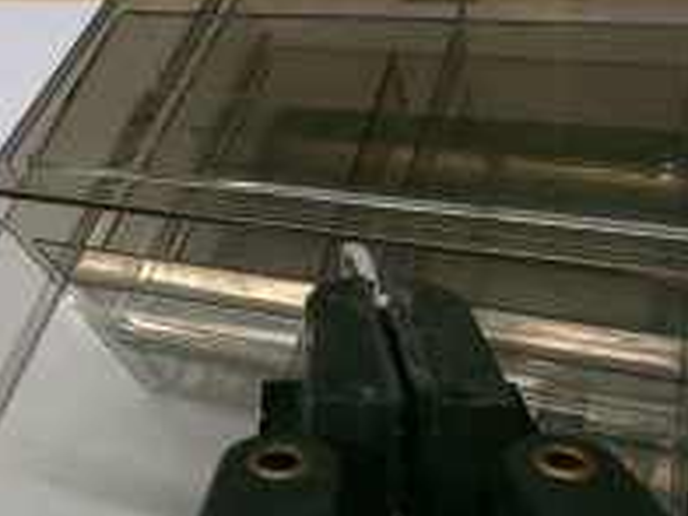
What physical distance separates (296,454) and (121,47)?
6.14 inches

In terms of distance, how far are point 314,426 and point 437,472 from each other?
0.043 ft

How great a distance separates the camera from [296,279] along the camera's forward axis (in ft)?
0.53

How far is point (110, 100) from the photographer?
0.20 metres

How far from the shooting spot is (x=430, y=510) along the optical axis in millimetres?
77

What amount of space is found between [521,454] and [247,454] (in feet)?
0.09

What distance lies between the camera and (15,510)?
0.23 m

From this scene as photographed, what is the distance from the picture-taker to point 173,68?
0.22 metres

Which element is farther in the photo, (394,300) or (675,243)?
(675,243)

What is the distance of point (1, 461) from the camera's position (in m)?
0.24

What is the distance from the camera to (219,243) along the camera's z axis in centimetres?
16.0

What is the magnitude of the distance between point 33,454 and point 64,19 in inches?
9.46

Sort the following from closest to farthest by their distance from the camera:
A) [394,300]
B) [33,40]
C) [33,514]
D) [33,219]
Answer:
[394,300] → [33,219] → [33,514] → [33,40]

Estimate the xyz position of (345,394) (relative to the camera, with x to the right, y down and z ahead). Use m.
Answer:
(0.000, 0.014, 0.078)

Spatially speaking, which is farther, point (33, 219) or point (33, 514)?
point (33, 514)

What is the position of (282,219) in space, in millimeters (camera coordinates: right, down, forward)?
(-12, -7, 148)

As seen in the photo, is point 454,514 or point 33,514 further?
point 33,514

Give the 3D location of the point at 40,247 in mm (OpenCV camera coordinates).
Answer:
(-71, -2, 176)

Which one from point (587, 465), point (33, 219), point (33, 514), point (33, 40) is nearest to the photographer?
point (587, 465)

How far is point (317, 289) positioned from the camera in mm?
109

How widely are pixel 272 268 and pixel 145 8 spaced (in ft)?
0.30

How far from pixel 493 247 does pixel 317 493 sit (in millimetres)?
79

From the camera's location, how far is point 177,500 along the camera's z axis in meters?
0.23
